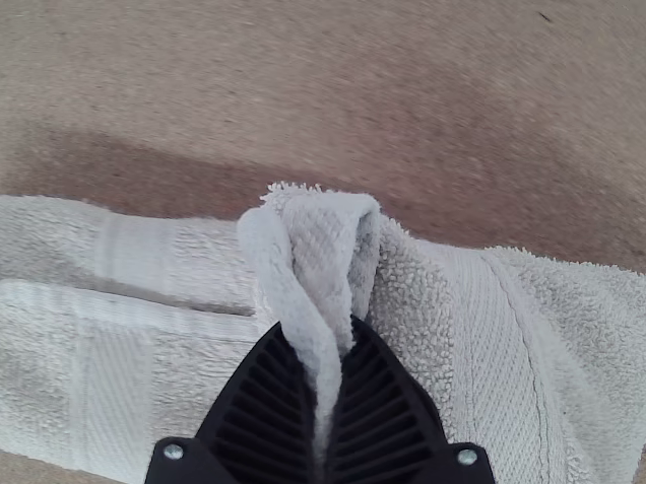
the depth at the spot at (134, 176) in cm? A rough figure will do. -> 19 cm
From where this photo was taken, how far away is the spot at (379, 118) in cm? A rough figure will do. -> 19 cm
Please report the distance between the lens and the spot at (402, 134). Measure in cm. A rough figure will do. -> 19 cm
Let me check the distance from the spot at (339, 79) to the spot at (414, 44). Measure in cm. A rough figure will do. -> 3 cm
I need to know: is the spot at (414, 44) over 40 cm from the camera? Answer yes or no. -> no
Work out how far the spot at (339, 79) is from the camera's viewpoint. Measure in cm. A rough figure will do. -> 19 cm
